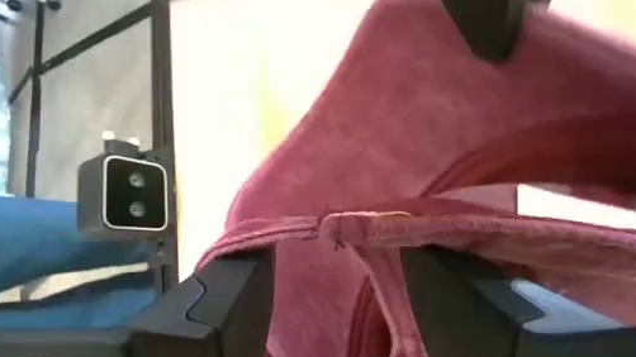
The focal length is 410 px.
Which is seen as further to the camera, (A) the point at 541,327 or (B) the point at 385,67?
(B) the point at 385,67

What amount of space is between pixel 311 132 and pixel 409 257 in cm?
11.4

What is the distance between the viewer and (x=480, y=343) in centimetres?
7.0

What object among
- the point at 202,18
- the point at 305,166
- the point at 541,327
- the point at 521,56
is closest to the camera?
the point at 541,327

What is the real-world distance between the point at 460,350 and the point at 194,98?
0.814 feet

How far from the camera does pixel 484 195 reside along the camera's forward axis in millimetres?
153

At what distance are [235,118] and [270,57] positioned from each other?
0.044m

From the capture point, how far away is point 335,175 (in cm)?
19.6

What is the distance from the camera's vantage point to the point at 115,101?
5.038 ft

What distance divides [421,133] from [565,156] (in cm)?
5.3

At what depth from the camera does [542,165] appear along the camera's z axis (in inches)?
5.47

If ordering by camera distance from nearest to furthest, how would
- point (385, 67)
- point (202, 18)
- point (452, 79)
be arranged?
1. point (452, 79)
2. point (385, 67)
3. point (202, 18)

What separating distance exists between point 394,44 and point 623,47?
0.261 feet

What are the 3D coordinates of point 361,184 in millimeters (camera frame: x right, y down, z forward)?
(20, 3, 189)

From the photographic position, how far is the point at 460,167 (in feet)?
0.525

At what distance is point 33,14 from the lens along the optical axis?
198.8cm

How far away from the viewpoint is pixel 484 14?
4.45 inches

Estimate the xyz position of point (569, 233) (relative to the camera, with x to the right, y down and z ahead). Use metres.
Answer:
(0.051, 0.011, 0.084)

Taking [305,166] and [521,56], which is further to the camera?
[305,166]

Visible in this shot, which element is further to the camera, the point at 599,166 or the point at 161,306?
the point at 599,166

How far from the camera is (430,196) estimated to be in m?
0.167

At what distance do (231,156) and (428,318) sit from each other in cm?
19.0

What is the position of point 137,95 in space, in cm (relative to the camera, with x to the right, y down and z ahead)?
(-65.9, -30.2, 147.9)
